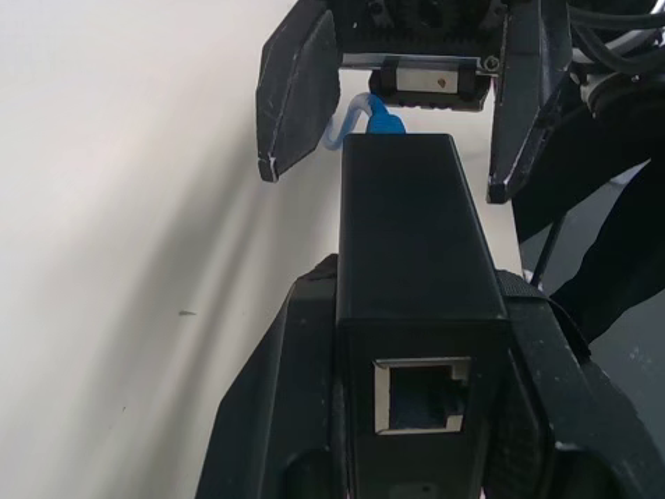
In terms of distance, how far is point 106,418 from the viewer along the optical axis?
0.615 ft

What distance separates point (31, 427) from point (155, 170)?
145 millimetres

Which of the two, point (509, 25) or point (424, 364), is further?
point (509, 25)

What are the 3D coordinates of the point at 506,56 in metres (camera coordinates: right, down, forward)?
(0.040, -0.045, 0.124)

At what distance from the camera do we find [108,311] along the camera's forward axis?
0.711ft

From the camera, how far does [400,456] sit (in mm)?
73

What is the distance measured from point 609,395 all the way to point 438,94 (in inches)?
5.39

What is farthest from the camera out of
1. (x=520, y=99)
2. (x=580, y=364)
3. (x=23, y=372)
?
(x=23, y=372)

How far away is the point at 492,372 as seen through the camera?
6.5 centimetres

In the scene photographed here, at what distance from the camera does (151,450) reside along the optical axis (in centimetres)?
18.5

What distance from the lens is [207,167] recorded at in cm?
30.0

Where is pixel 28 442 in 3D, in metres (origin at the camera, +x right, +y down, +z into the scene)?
(-0.094, 0.060, 0.174)

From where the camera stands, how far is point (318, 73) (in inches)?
5.79

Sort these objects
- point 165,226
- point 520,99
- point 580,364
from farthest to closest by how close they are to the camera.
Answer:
point 165,226, point 520,99, point 580,364

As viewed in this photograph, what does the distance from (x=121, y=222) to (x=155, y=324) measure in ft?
0.196

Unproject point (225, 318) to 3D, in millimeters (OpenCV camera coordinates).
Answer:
(-44, 29, 232)

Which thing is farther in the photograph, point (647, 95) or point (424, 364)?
point (647, 95)

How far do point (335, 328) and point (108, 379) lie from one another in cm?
15.7

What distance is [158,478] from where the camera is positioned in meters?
0.179

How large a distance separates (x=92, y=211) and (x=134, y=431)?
0.111 metres

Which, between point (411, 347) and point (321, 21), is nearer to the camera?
point (411, 347)

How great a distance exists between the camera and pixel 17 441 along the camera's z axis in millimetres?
174

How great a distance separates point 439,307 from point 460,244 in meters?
0.014
